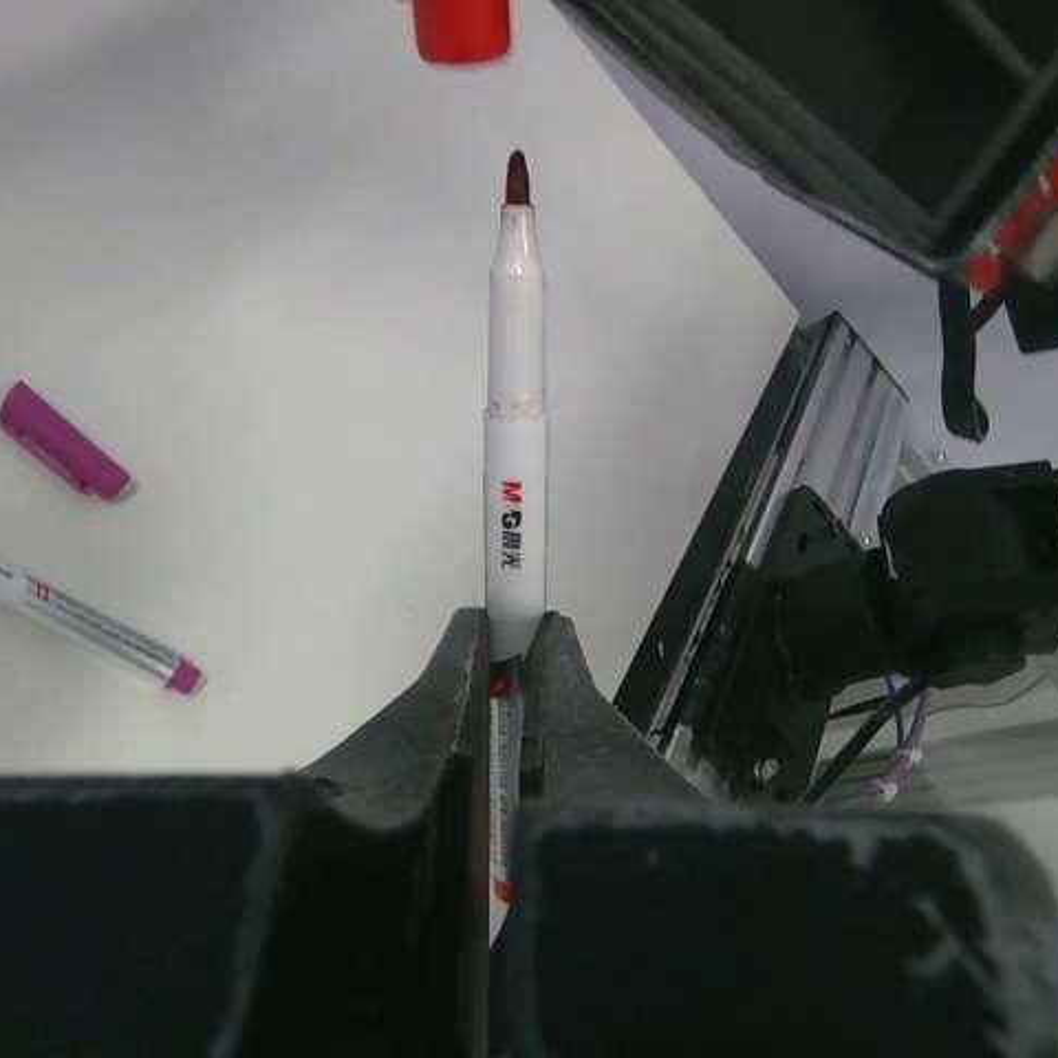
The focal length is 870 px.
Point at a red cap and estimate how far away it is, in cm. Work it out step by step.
Location: (459, 31)
Edge pixels: (415, 31), (510, 31)
Apparent size = 510 - 415 = 95 px
Actual size ≈ 1.0 cm
Depth = focal length * actual size / apparent size = 870 * 1.0 / 95 = 9.2 cm
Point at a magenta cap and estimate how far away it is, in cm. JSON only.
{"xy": [38, 428], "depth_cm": 25.7}
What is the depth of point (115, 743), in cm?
24.8
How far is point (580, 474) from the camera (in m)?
0.414
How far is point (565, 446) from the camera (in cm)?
41.4
